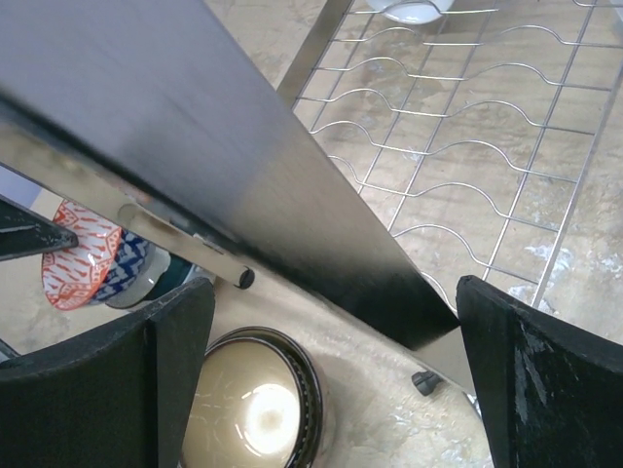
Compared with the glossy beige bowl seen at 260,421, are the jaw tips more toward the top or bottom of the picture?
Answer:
top
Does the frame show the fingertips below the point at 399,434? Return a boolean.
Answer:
false
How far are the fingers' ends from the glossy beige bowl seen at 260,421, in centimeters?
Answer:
24.7
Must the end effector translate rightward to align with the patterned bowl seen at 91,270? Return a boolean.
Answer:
false
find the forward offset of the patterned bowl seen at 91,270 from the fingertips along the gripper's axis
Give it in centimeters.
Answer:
11.5
